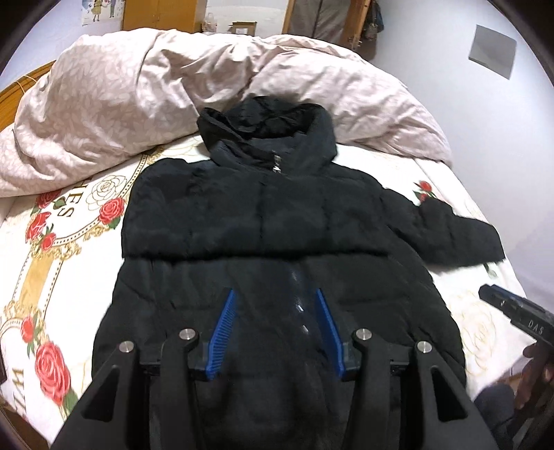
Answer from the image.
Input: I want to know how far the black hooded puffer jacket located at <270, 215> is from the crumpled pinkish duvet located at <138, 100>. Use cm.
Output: 37.1 centimeters
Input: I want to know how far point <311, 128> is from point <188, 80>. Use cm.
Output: 31.9 centimeters
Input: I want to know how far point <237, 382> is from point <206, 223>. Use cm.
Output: 18.6 centimeters
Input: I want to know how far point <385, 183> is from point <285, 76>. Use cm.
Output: 36.8 centimeters
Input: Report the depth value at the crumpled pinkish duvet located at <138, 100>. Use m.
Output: 0.299 meters
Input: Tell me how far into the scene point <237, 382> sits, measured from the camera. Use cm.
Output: 16.8 centimeters
